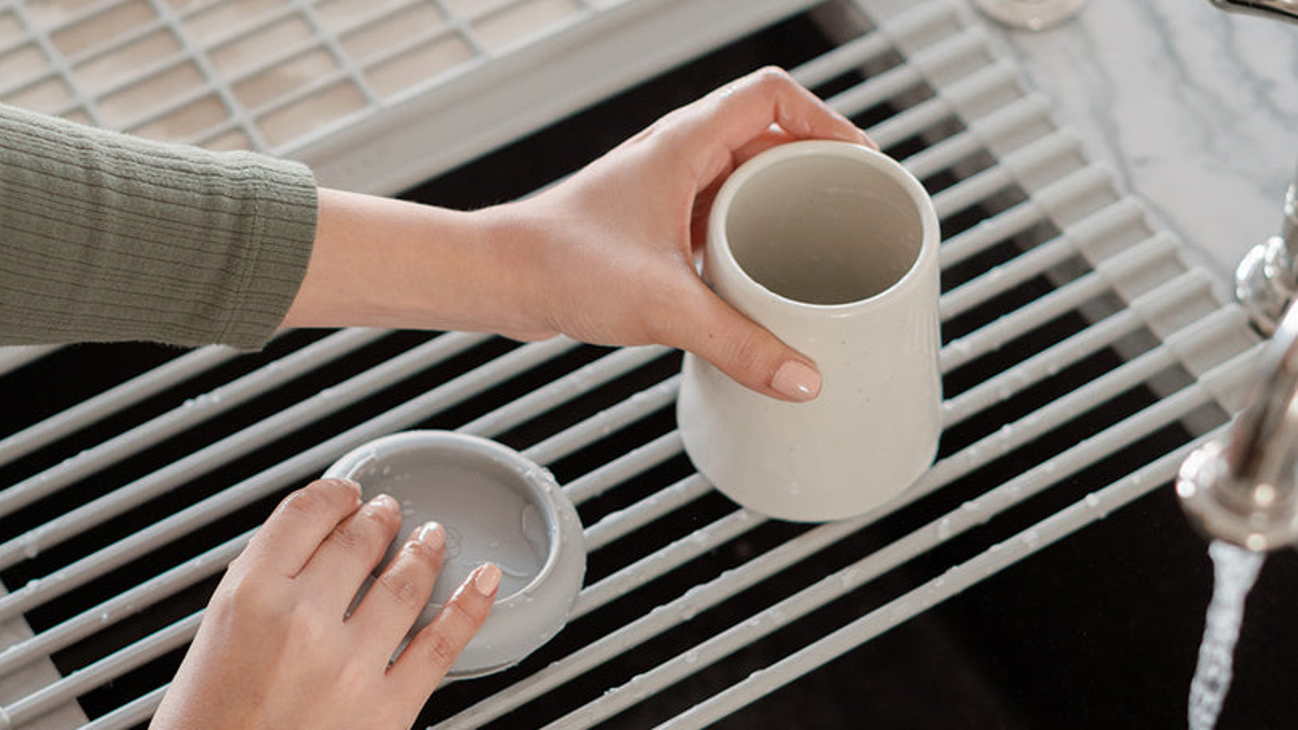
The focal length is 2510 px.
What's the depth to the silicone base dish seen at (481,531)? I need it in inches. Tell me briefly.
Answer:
32.3 inches, roughly.
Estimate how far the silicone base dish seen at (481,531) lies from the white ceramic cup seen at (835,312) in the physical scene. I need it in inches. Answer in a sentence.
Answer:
My estimate is 5.8 inches.
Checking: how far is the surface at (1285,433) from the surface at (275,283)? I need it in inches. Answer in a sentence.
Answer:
I get 13.4 inches.
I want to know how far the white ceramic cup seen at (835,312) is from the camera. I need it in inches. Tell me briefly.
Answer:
Close to 29.4 inches.
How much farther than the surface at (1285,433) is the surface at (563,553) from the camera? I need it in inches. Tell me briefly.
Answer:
By about 6.9 inches.
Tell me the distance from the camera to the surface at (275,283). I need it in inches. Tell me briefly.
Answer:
Approximately 32.5 inches.
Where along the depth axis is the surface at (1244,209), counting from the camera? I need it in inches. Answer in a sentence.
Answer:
It's roughly 35.7 inches from the lens.
